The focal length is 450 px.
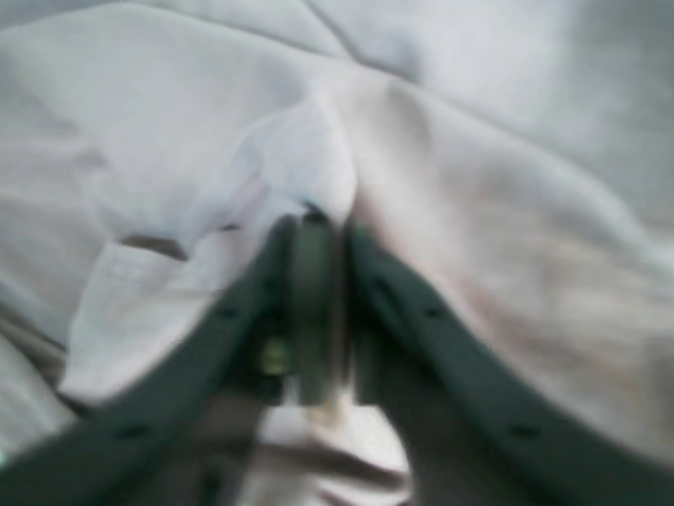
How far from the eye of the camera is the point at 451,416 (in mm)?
62

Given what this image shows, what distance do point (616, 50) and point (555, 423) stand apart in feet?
0.446

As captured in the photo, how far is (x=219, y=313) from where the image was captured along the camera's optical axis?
0.083 m

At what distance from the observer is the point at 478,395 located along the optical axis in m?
0.061

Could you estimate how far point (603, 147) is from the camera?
5.34 inches

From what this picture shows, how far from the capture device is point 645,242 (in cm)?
13.1

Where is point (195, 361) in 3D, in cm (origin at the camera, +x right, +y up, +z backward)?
(-2.2, -1.7, -7.1)

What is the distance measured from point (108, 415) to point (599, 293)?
0.133m

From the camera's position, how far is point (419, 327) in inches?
3.01

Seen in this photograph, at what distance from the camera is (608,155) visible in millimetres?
135

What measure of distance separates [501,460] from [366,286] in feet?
0.150

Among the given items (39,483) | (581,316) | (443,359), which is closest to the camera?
(39,483)

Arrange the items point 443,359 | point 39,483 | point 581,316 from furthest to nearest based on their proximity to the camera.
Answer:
point 581,316
point 443,359
point 39,483

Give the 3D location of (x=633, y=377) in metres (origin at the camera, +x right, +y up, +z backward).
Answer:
(0.088, -0.037, -0.131)

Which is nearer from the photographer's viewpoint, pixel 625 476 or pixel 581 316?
pixel 625 476

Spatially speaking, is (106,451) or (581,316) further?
(581,316)

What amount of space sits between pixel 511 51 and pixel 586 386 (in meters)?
0.110

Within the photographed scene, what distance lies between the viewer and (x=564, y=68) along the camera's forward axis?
14.7 centimetres

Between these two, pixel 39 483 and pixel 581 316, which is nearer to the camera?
pixel 39 483

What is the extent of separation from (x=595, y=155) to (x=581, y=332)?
2.12 inches

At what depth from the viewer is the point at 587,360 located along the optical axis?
0.136 metres

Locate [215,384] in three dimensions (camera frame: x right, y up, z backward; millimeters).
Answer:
(-18, -20, -66)
